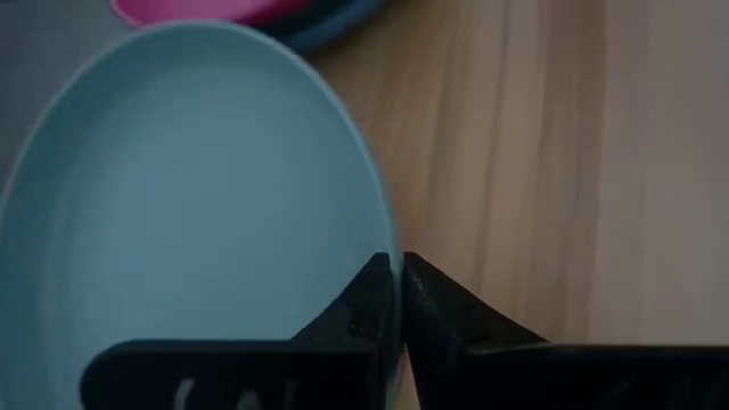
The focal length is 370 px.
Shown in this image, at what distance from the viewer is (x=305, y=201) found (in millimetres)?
131

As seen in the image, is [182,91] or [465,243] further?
[465,243]

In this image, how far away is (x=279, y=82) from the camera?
13.0cm

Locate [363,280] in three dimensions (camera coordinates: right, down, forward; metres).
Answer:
(-0.001, 0.016, 0.085)

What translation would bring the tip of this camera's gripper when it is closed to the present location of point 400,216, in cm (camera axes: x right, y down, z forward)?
(0.7, -1.5, 8.6)

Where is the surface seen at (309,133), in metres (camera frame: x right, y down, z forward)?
(-0.020, -0.026, 0.128)

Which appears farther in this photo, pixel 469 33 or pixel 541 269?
pixel 469 33

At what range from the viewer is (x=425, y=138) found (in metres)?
0.203

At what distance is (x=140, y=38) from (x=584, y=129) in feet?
0.657

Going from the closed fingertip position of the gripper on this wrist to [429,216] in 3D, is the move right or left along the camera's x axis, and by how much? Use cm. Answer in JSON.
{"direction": "right", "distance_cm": 2.2}

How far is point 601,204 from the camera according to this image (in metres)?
0.170

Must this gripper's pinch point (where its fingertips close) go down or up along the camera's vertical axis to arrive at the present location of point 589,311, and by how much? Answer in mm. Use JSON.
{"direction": "down", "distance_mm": 26}

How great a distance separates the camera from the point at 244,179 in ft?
0.464

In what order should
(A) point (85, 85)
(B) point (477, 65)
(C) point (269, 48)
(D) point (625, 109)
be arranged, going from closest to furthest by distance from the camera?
(C) point (269, 48)
(A) point (85, 85)
(D) point (625, 109)
(B) point (477, 65)

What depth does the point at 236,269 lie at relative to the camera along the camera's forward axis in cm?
14.3

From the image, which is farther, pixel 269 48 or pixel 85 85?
pixel 85 85

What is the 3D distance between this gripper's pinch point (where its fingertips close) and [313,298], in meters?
0.036

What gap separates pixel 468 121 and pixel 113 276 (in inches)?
7.41

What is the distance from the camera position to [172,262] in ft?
0.502

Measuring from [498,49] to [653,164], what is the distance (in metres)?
0.097

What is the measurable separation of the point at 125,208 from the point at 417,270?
0.138 metres

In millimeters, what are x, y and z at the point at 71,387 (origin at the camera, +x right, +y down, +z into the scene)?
(-130, 78, 160)

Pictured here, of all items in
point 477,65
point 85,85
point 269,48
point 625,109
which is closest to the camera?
point 269,48

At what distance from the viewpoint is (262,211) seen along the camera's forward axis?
0.139 metres

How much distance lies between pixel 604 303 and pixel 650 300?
1.8 centimetres

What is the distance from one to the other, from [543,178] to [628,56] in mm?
77

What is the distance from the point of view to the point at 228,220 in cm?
14.5
